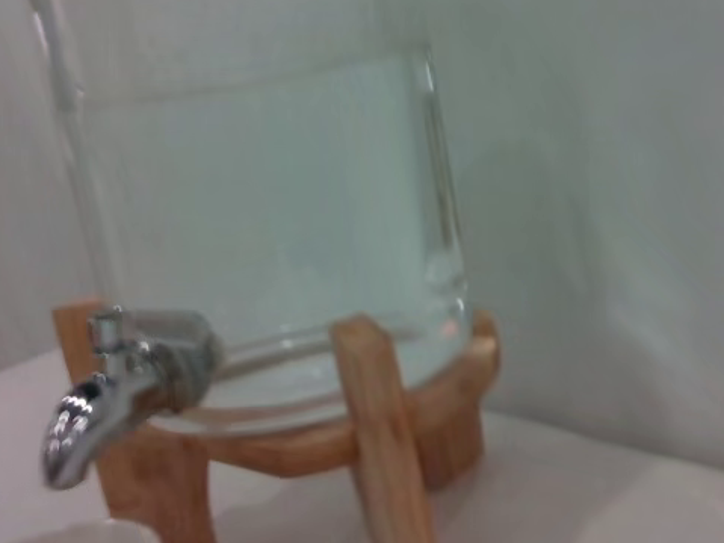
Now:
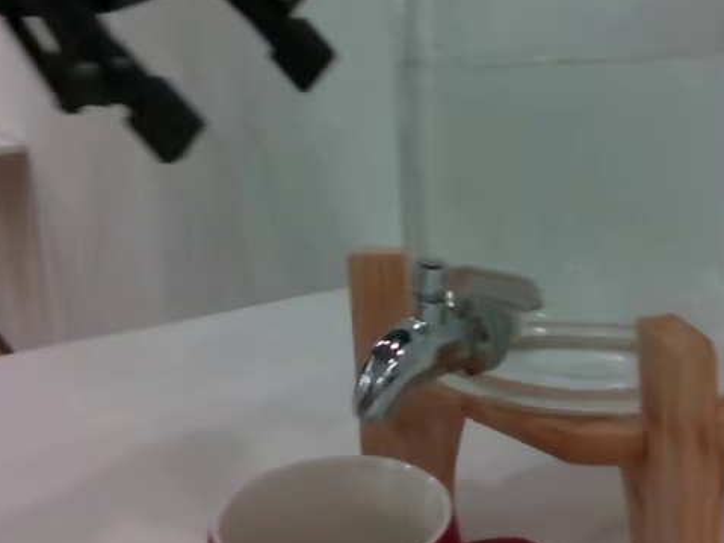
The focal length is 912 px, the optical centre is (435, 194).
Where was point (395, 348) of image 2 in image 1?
[81, 405]
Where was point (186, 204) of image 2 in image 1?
out of view
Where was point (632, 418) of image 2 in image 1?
[342, 419]
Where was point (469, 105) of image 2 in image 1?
[124, 143]
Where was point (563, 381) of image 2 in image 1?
[272, 399]
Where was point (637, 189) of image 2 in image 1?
[305, 201]
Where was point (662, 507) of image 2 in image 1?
[375, 501]
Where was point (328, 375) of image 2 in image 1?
hidden
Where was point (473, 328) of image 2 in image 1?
[167, 369]
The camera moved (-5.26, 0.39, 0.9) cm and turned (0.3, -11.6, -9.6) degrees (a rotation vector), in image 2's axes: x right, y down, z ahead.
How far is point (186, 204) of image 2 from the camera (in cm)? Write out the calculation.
In image 1: out of view, so can't triangulate
Depth by eye ≈ 124.9 cm
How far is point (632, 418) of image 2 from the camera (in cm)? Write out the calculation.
In image 1: (342, 419)
Lens distortion: small
Without the rotation = (342, 419) rotated by (-0.3, 11.6, 9.6) degrees = (490, 420)
Shift in x = 490 - 632 = -142 px
Pixels from centre = 490 - 435 = 55 px
Depth = (focal length · move right - pixels from centre · move ahead) / shift = (912 · (-5.26) - 55 · 0.9) / (-142) = (-4797.12 - 49.5) / (-142) = -4846.62 / (-142) = 34.1 cm
